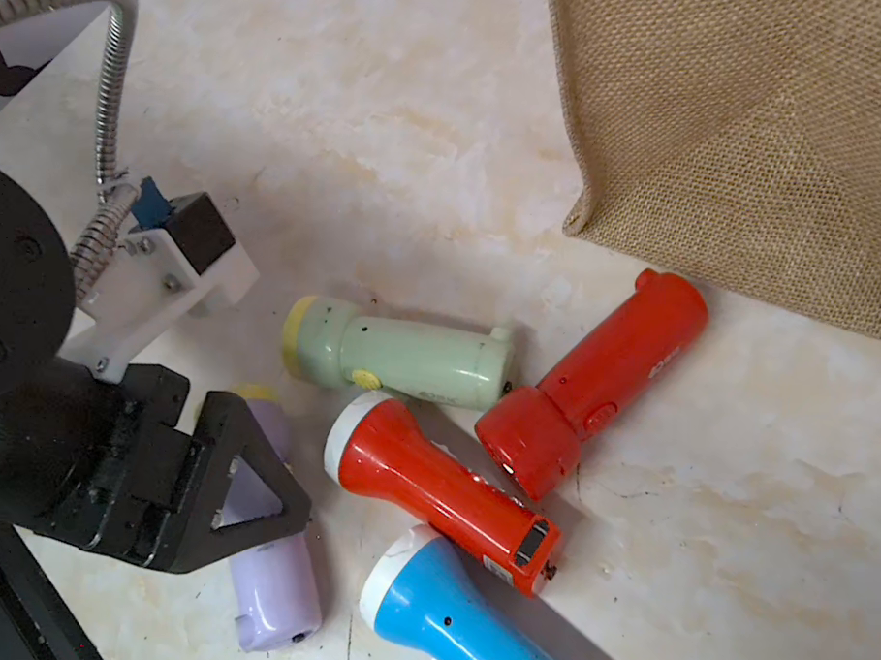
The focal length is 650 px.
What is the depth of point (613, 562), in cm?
30.2
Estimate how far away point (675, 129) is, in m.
0.30
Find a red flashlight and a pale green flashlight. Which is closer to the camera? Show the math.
Red flashlight: at (533, 431), depth ≈ 29.4 cm
Pale green flashlight: at (449, 366), depth ≈ 32.4 cm
Compare the depths: 29.4 < 32.4
Closer to the camera: red flashlight
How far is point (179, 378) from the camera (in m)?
0.25
